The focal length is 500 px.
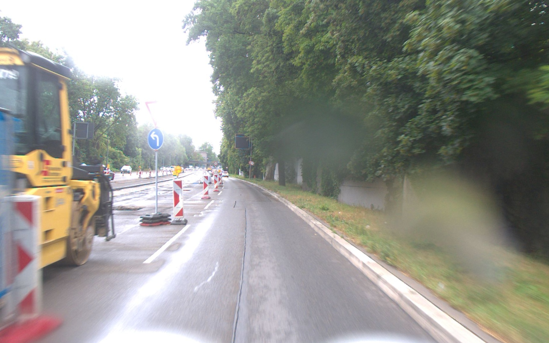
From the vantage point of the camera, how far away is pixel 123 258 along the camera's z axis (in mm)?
8912

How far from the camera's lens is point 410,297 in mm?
5880

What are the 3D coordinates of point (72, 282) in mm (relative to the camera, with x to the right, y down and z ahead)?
(-1893, 992, 4700)

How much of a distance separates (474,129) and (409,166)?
2.86 m

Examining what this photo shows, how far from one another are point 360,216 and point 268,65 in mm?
23433

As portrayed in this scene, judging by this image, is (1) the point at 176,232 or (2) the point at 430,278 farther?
(1) the point at 176,232

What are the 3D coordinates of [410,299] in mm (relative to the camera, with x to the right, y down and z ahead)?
(1580, 1413, 5852)

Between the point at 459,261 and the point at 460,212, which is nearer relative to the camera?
the point at 459,261

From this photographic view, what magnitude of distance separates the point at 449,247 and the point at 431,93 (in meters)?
3.51

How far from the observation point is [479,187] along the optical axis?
15.5 metres

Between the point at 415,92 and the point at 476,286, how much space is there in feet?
24.3

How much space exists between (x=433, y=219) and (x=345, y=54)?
5.84 m

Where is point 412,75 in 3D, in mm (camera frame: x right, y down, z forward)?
(3357, -2229, 12285)

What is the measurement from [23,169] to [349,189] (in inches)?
812

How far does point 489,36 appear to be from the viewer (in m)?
8.71

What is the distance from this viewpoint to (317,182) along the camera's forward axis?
35.6 meters

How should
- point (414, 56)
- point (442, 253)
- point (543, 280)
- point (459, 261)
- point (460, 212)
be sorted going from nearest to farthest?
point (543, 280), point (459, 261), point (442, 253), point (414, 56), point (460, 212)

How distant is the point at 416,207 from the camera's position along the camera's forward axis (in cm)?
1712

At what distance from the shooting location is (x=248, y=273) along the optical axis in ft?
25.5

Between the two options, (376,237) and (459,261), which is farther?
(376,237)

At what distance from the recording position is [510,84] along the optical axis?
852cm

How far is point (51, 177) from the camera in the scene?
22.0 ft

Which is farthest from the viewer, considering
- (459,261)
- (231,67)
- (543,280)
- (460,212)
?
(231,67)
